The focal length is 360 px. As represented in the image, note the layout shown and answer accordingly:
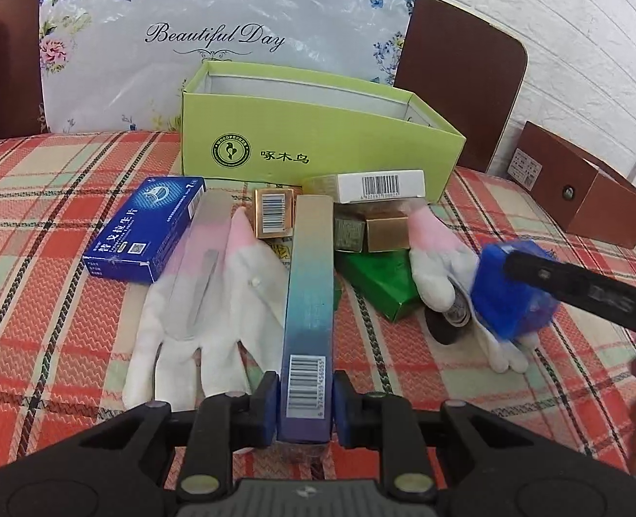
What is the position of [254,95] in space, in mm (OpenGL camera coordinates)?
(-79, 211, -428)

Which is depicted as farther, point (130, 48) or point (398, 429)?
point (130, 48)

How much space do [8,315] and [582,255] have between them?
2.116ft

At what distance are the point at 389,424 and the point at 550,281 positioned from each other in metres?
0.14

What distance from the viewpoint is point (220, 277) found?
0.23m

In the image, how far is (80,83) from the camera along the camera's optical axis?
1.196ft

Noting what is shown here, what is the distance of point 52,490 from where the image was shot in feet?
0.14

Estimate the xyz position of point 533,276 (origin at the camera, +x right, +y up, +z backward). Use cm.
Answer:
(11.6, -0.7, -17.1)

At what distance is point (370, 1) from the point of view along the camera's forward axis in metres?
0.37

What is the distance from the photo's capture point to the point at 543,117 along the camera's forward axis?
534 mm

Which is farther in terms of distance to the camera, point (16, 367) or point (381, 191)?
point (381, 191)

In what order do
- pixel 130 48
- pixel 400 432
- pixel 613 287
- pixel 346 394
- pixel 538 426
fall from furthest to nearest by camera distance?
pixel 130 48
pixel 538 426
pixel 613 287
pixel 346 394
pixel 400 432

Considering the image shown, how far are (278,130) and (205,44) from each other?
7.66 inches

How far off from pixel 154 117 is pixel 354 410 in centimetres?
46.5

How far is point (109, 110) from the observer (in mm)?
404

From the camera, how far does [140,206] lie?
255mm

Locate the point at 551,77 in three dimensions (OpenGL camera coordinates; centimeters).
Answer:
(41.0, 32.8, -48.3)

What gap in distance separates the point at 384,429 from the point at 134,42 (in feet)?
1.59

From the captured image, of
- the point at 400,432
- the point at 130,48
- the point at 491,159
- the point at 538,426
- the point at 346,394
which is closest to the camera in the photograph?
the point at 400,432

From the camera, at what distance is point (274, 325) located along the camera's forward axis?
0.20 metres

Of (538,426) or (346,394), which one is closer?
(346,394)

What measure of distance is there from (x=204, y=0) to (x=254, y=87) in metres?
0.14

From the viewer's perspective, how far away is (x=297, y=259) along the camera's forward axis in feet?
0.56
